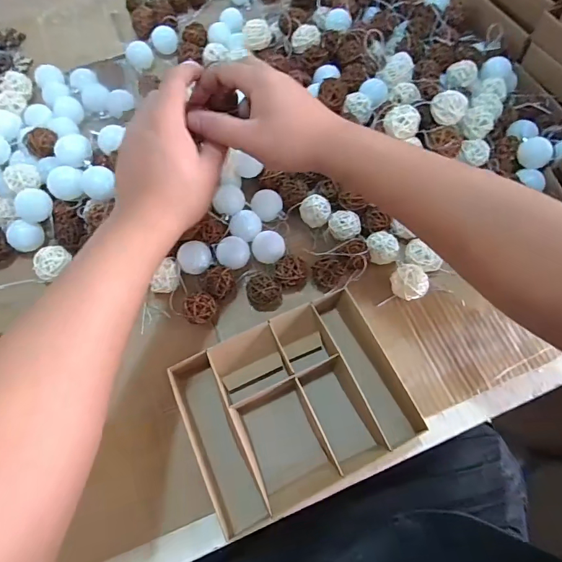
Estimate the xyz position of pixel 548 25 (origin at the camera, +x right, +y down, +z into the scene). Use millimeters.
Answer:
(353, -337, 520)

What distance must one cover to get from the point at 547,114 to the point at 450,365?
377 millimetres

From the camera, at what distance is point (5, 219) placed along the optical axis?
497mm

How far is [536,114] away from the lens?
0.547 m

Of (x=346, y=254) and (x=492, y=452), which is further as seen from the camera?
(x=492, y=452)

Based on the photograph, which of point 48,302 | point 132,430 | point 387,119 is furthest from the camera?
point 387,119

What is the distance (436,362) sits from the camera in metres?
0.451

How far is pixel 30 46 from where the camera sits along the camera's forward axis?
0.647 metres

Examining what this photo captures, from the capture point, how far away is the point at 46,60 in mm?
638

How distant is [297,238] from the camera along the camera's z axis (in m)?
0.511

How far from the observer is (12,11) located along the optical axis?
68.7 centimetres

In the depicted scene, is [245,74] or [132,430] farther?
[132,430]

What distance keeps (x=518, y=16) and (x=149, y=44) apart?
0.543 metres

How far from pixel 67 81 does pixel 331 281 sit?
1.598 ft

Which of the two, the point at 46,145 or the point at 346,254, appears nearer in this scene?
the point at 346,254

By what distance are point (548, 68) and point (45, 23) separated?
0.777 meters

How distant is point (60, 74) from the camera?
1.976 feet

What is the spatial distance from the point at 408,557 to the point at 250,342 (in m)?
0.240

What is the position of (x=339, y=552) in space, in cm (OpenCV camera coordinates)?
(6.0, 27.3, 41.7)

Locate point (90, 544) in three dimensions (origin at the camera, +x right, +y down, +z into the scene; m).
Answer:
(-0.180, 0.250, 0.399)

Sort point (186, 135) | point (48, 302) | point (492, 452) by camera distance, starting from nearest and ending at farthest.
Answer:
point (48, 302), point (186, 135), point (492, 452)

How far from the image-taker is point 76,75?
0.602 metres

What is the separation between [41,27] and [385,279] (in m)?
0.684
